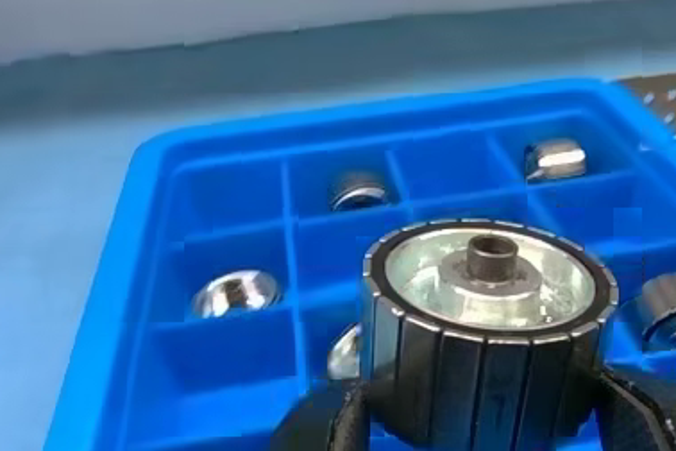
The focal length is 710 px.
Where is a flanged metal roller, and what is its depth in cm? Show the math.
Position in the image: (487, 315)
Edges: (363, 309), (590, 366)
Size in the image = sqrt((590 - 363)**2 + (366 - 309)**2) = 234 px
Actual size ~ 3.1 cm
Distance = focal length * actual size / size in the image = 710 * 3.1 / 234 = 9.4 cm
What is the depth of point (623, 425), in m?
0.087
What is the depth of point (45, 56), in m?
0.581
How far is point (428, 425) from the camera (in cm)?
9.5
